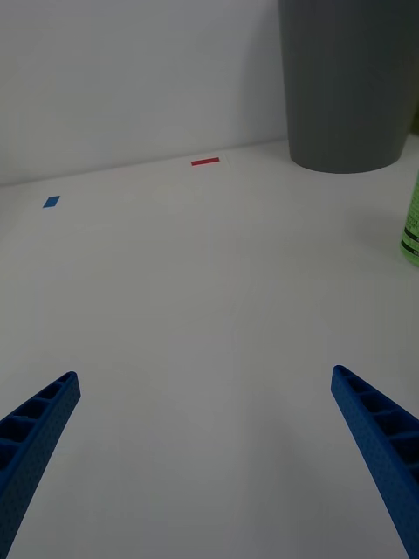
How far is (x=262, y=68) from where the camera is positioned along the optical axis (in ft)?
1.706

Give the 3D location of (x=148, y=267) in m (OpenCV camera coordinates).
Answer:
(-0.061, -0.014, 0.351)

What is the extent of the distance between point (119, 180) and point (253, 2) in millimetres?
314

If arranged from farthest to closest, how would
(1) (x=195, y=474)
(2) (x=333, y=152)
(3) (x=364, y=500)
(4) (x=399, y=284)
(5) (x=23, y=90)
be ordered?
(5) (x=23, y=90)
(2) (x=333, y=152)
(4) (x=399, y=284)
(1) (x=195, y=474)
(3) (x=364, y=500)

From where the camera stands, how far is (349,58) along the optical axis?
36.9 centimetres

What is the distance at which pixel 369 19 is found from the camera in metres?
0.341

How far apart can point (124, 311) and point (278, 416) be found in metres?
0.160

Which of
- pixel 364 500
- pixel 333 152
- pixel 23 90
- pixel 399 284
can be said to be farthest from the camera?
pixel 23 90

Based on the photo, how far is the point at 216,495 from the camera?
180 mm

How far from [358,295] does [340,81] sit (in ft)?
0.867

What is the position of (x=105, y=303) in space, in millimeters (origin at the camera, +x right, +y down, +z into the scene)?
(-95, 20, 316)

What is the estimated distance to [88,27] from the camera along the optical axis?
47.1 centimetres

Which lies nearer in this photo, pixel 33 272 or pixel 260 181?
pixel 33 272

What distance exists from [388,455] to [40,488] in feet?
0.621

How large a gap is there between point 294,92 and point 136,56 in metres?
0.239

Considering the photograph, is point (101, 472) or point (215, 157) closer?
point (101, 472)

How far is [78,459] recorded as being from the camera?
0.674 feet

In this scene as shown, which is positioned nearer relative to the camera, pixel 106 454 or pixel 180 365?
pixel 106 454

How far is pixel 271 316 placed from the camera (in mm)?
276

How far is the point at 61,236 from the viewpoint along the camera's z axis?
42.9cm

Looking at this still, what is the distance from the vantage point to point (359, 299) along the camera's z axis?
27.7 cm

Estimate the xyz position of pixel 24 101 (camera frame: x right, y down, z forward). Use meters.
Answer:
(-0.282, -0.276, 0.523)

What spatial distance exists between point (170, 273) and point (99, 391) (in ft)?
0.442
